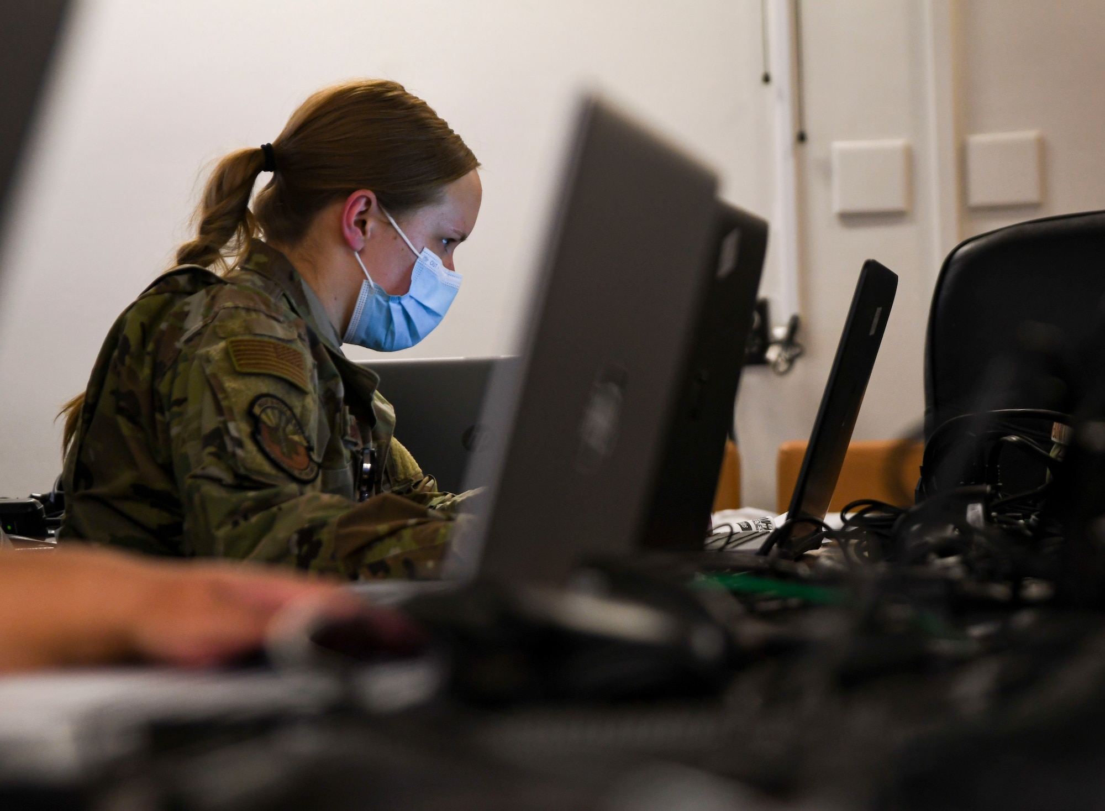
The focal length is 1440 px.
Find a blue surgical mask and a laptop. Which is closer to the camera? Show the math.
Blue surgical mask: pixel (404, 308), depth ~ 150.8 cm
Laptop: pixel (592, 360), depth ~ 76.1 cm
Compare the depths: 76.1 < 150.8
Closer: laptop
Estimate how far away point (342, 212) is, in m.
1.391
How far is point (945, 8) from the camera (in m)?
2.256
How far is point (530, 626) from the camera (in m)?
0.630
